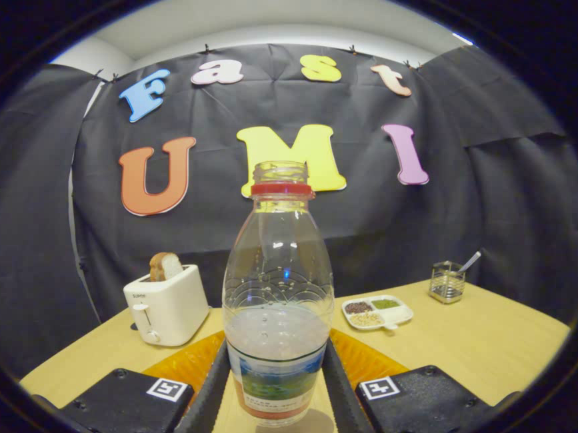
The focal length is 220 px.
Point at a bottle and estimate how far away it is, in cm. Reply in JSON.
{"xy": [278, 277], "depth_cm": 9.6}
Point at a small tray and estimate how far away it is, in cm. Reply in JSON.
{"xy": [397, 315], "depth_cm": 42.4}
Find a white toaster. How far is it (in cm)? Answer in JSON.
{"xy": [169, 305], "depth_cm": 37.4}
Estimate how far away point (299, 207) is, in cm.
10.3
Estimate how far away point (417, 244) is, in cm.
70.7
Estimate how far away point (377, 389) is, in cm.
6.3
